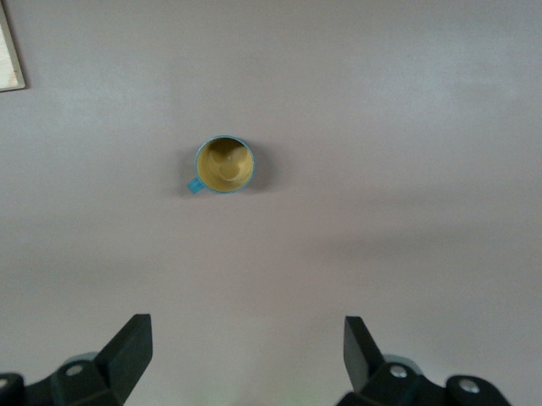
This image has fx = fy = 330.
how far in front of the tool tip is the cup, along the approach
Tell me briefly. Looks like 39.3 centimeters.
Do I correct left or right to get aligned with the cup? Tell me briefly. Left, judging by the image.
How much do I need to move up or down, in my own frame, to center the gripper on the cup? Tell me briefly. Shift 8.1 centimeters up to line up.
